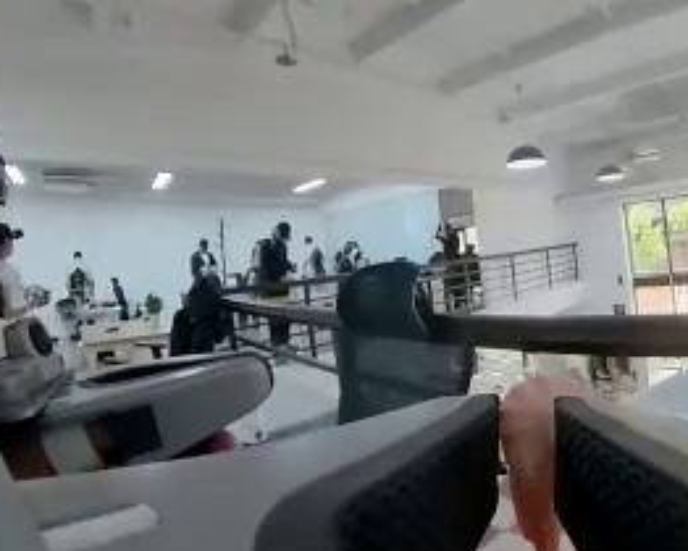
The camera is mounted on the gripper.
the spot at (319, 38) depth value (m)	4.31
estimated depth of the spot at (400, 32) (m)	3.87
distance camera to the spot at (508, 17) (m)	3.52
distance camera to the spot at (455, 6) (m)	3.22
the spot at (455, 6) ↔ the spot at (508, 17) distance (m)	0.81
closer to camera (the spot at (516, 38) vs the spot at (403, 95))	spot at (516, 38)
